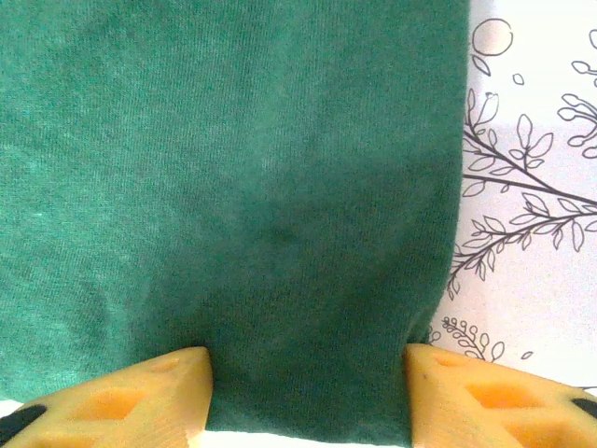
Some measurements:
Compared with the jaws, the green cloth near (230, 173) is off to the left.
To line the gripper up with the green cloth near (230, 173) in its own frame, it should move 18 mm left and 45 mm up.
